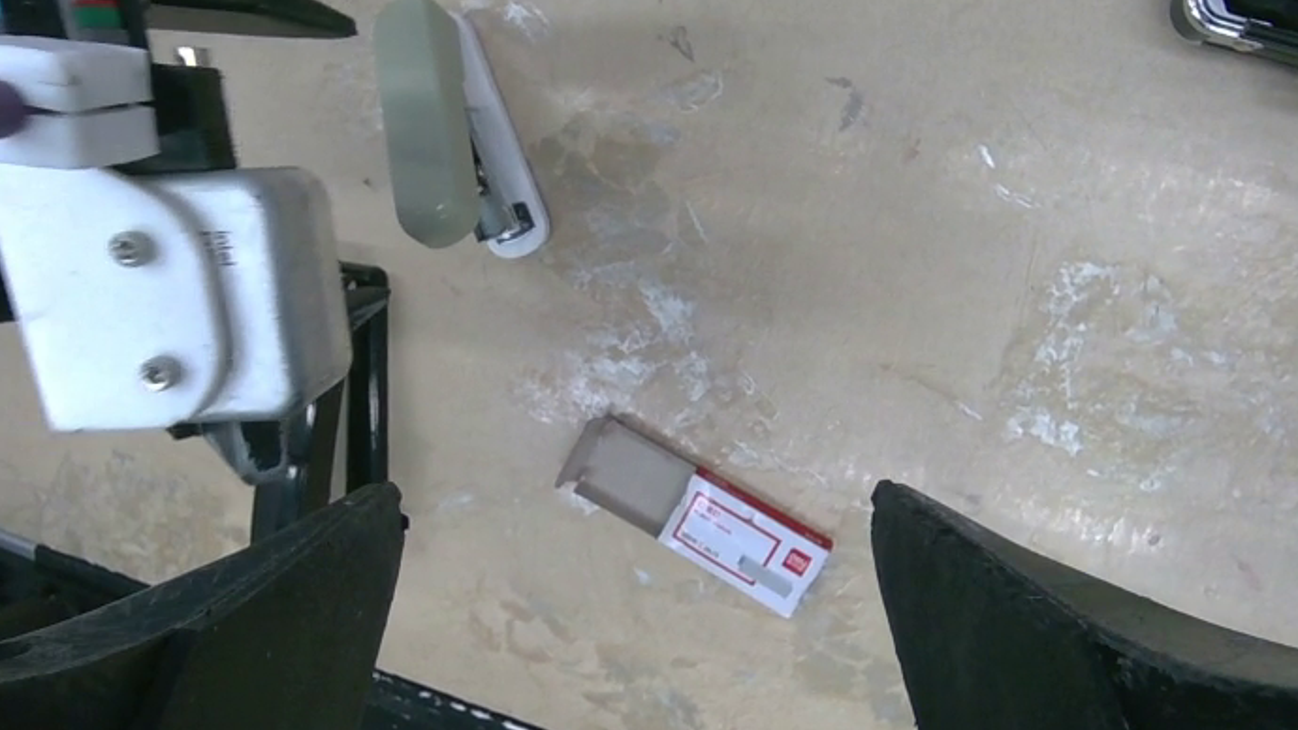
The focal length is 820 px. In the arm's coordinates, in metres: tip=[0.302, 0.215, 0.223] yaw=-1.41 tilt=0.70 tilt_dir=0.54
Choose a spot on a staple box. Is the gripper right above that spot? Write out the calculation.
Staple box: at (702, 514)
Spot straight below the gripper: (783, 380)
Error right in the picture ≈ -0.032 m
Error up in the picture ≈ -0.061 m
Picture right, in the arm's axes = (cos(yaw), sin(yaw)) = (cos(-1.41), sin(-1.41)) = (0.160, -0.987)
Picture up, in the arm's axes = (-sin(yaw), cos(yaw)) = (0.987, 0.160)
Move = error right × picture right + error up × picture up = -0.032 × (0.160, -0.987) + (-0.061) × (0.987, 0.160) = (-0.065, 0.022) m
Goal = tip + move = (0.302, 0.215) + (-0.065, 0.022) = (0.237, 0.237) m
Distance to move = √((-0.065)² + 0.022²) = 0.069 m
Lined up (within 0.02 m)? 0.069 ≥ 0.02, so no
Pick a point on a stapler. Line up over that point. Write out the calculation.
Stapler: at (450, 121)
Spot straight below the gripper: (783, 380)
Error right in the picture ≈ -0.118 m
Error up in the picture ≈ 0.102 m
Picture right, in the arm's axes = (cos(yaw), sin(yaw)) = (cos(-1.41), sin(-1.41)) = (0.160, -0.987)
Picture up, in the arm's axes = (-sin(yaw), cos(yaw)) = (0.987, 0.160)
Move = error right × picture right + error up × picture up = -0.118 × (0.160, -0.987) + 0.102 × (0.987, 0.160) = (0.082, 0.133) m
Goal = tip + move = (0.302, 0.215) + (0.082, 0.133) = (0.384, 0.348) m
Distance to move = √(0.082² + 0.133²) = 0.156 m
Lined up before moving (within 0.02 m)? 0.156 ≥ 0.02, so no
